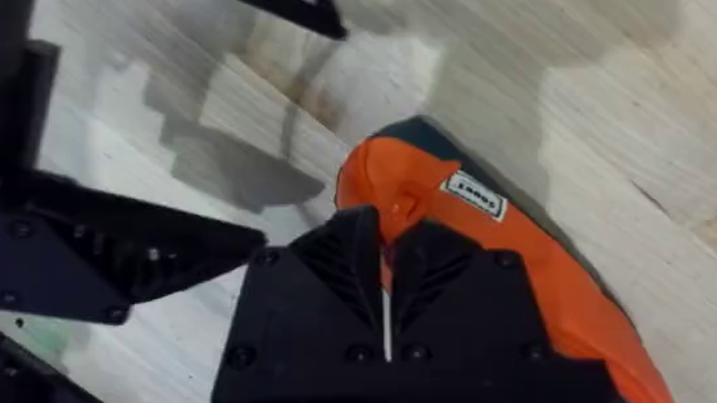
Q: Distance of the point at column 554, row 62 from the lens?
A. 22.6 inches
B. 10.5 inches
A: B
Q: Let me know the depth of the point at column 87, row 352.
A. 21.9 inches
B. 14.9 inches
C. 10.2 inches
D. 6.9 inches
A: B
Q: If I'm looking through this camera, how far away is the point at column 649, row 111?
A. 20.7 inches
B. 10.5 inches
C. 5.3 inches
A: B
Q: is the point at column 527, row 138 behind the point at column 165, row 182 depth-wise
A. No
B. Yes
A: A
Q: What's the distance to the point at column 484, row 13 from the camera position?
A. 10.4 inches
B. 22.5 inches
A: A
